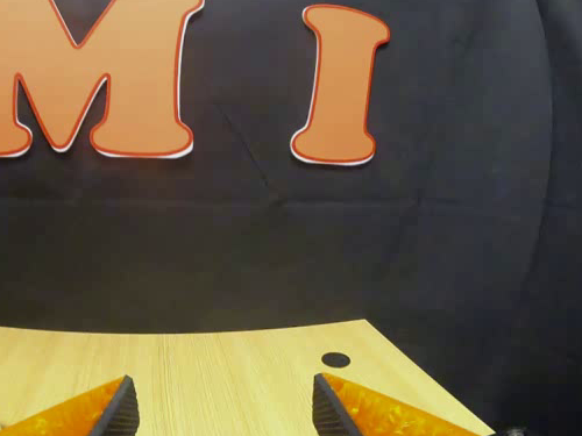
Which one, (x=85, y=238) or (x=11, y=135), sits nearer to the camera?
(x=11, y=135)

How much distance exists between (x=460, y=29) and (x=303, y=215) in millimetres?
558

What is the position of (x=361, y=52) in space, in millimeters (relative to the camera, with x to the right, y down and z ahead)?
(131, -312, 577)

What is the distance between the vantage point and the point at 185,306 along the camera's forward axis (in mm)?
638

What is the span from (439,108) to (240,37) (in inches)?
16.08

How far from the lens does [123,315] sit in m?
0.607

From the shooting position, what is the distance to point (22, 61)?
15.31 inches

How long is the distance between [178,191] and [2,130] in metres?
0.296

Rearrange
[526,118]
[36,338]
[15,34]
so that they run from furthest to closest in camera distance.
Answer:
1. [526,118]
2. [36,338]
3. [15,34]

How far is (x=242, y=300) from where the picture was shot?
672mm

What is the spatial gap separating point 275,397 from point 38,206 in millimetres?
496

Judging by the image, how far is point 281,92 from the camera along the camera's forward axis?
552mm

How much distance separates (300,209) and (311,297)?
20.8cm

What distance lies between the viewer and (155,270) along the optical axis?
0.592 metres

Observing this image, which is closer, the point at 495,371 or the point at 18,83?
the point at 18,83

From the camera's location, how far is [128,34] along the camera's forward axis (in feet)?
1.421

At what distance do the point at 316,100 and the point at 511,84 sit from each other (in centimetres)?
46.6

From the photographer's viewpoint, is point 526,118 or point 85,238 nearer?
point 85,238

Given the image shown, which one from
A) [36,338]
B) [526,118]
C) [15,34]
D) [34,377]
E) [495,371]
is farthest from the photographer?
[495,371]

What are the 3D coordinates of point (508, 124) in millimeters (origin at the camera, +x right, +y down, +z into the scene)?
(477, -219, 690)

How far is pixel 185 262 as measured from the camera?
1.978 ft

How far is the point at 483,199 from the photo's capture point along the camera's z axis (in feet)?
2.546

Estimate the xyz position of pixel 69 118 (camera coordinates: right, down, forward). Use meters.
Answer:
(-0.306, -0.164, 0.447)
